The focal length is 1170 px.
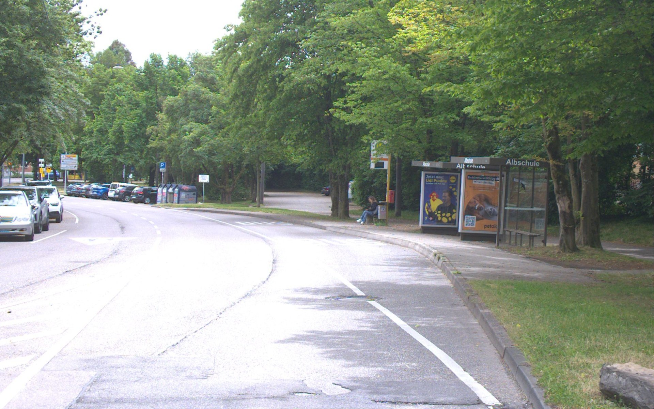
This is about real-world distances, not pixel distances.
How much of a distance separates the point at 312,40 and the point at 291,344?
41928 mm

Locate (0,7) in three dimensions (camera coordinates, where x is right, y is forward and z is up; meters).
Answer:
(-10.50, 37.77, 6.19)

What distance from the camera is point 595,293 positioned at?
58.6 feet

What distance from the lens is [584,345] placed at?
412 inches

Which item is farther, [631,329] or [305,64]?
[305,64]

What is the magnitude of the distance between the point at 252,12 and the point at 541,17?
3597cm

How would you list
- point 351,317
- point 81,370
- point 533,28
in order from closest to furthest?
point 81,370
point 351,317
point 533,28

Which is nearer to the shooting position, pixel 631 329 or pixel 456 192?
pixel 631 329

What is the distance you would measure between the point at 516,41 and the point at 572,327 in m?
7.53

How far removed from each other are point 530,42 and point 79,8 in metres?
30.3

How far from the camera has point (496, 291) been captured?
16.5 meters

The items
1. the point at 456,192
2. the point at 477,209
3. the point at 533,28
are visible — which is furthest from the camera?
the point at 456,192

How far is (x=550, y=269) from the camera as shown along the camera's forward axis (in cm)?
2315

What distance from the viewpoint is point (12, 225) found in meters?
32.1

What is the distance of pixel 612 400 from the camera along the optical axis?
768 centimetres

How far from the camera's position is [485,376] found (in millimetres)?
9627

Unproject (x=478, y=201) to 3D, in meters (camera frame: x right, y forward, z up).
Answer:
(4.55, 34.67, -0.05)

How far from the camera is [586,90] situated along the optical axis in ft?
60.0

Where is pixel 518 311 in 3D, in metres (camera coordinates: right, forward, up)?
(2.31, 13.89, -1.31)

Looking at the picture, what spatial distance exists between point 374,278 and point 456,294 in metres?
3.16

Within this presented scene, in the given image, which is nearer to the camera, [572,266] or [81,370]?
[81,370]

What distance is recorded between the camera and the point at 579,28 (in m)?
18.9

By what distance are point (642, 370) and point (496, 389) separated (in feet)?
3.72
